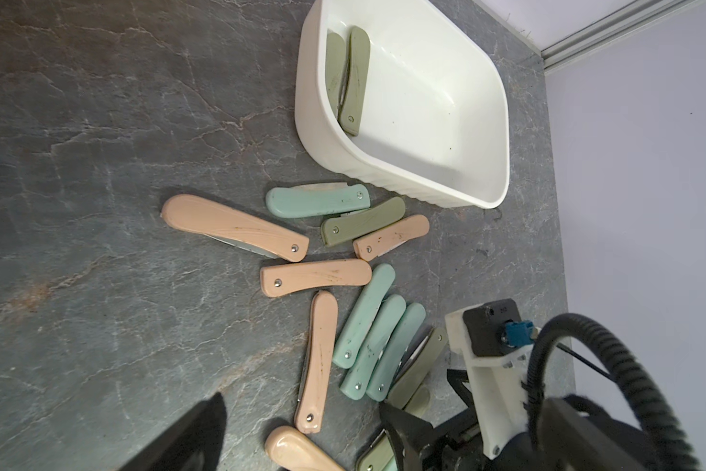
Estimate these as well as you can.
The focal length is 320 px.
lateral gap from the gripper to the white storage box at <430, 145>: 7.0 cm to the right
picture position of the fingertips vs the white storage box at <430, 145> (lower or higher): lower
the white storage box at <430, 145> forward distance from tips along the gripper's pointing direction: 32.1 cm
